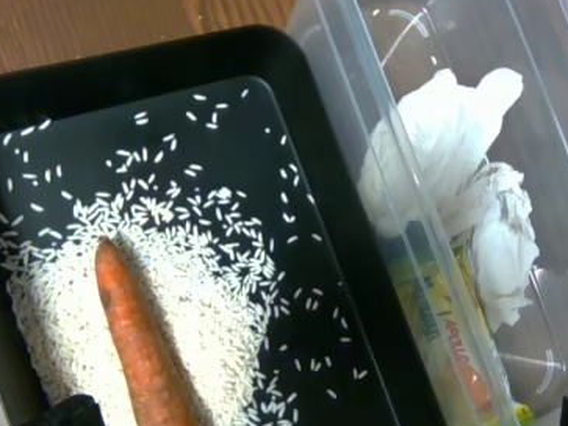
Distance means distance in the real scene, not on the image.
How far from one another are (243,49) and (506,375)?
26.1 centimetres

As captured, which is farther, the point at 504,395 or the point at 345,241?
the point at 345,241

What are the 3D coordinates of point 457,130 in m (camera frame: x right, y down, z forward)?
(0.107, -0.051, 0.308)

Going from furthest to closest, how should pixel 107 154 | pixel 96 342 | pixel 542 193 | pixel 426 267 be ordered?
pixel 542 193
pixel 107 154
pixel 96 342
pixel 426 267

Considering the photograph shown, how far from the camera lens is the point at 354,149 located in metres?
0.265

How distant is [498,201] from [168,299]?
0.199 meters

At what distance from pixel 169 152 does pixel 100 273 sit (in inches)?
3.03

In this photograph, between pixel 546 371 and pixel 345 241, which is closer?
pixel 345 241

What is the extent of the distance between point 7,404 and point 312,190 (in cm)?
18.4

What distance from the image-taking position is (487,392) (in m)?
0.221

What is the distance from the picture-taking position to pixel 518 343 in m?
0.326

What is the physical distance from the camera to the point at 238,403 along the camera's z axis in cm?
27.2

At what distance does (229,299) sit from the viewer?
0.924 ft

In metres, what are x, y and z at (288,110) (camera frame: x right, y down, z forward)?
(0.004, -0.060, 0.305)

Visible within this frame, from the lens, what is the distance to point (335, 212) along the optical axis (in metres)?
0.293

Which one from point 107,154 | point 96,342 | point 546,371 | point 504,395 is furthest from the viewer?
point 546,371

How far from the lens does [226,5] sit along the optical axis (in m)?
0.318

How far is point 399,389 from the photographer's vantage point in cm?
28.7

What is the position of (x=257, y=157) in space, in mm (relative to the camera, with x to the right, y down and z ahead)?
(-15, -32, 302)

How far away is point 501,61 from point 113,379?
287mm

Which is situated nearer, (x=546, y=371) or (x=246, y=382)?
(x=246, y=382)

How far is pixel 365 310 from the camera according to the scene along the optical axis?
294 mm

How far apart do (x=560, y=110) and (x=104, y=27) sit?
0.264 m
